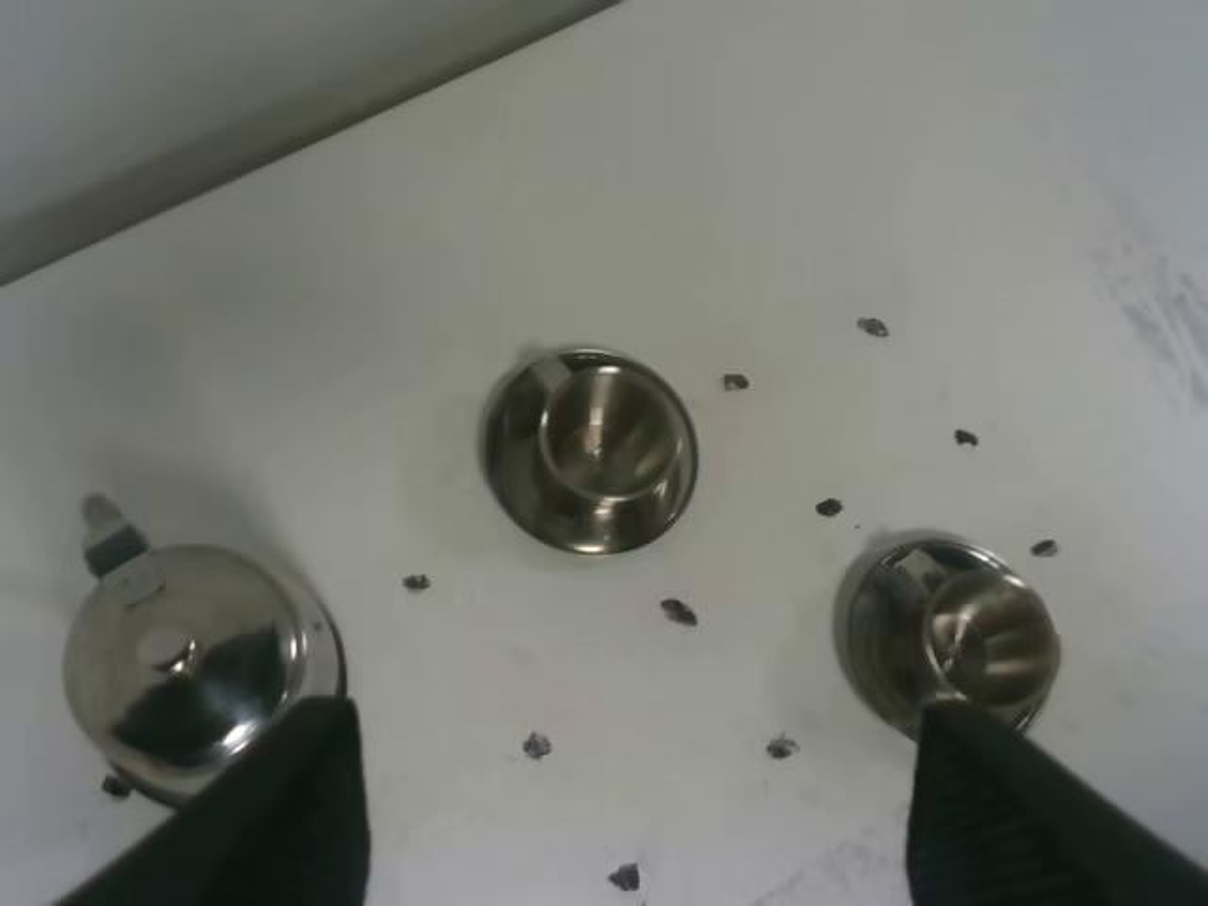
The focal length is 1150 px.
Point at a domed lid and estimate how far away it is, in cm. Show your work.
Pixel: (191, 646)
Endpoints: (134, 783), (231, 553)
Span in pixels = sqrt((231 - 134)^2 + (783 - 553)^2) = 250 px
Physical span: about 8.0 cm
Depth = focal length * physical span / span in pixels = 1150 * 8.0 / 250 = 36.8 cm
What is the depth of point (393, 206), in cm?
53.1
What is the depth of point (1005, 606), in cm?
48.3
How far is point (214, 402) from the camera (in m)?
0.49
